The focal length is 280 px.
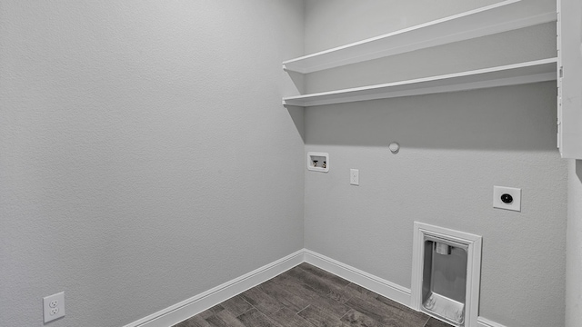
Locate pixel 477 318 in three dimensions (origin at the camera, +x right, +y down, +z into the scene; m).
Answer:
(1.08, 0.89, 1.62)

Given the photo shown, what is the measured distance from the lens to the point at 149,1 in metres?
1.55

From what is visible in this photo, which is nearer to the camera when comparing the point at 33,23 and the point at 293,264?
the point at 33,23

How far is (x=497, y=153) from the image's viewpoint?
153 centimetres

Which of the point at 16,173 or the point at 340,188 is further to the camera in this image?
the point at 340,188

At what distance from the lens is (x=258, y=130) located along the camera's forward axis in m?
2.14

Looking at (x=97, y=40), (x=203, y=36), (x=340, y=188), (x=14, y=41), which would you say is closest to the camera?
(x=14, y=41)

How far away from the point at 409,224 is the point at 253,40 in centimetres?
170

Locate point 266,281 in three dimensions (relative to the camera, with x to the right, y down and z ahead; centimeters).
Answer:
(-19, 94, 225)

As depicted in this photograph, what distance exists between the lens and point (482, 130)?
157 cm

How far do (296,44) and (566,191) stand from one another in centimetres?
200

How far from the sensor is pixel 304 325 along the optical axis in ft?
5.65

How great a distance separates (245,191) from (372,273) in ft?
3.72

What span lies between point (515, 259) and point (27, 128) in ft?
8.05

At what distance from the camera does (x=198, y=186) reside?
1.82 metres

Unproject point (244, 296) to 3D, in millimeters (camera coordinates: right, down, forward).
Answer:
(-339, 963, 2035)

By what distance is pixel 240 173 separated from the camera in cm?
204

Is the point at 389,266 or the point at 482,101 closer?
the point at 482,101

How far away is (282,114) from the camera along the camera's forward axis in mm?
2307

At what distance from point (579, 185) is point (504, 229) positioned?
804 millimetres

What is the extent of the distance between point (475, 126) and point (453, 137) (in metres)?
0.12

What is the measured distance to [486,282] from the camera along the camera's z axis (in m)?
1.60

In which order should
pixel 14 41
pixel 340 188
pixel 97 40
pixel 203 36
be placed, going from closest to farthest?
pixel 14 41 → pixel 97 40 → pixel 203 36 → pixel 340 188
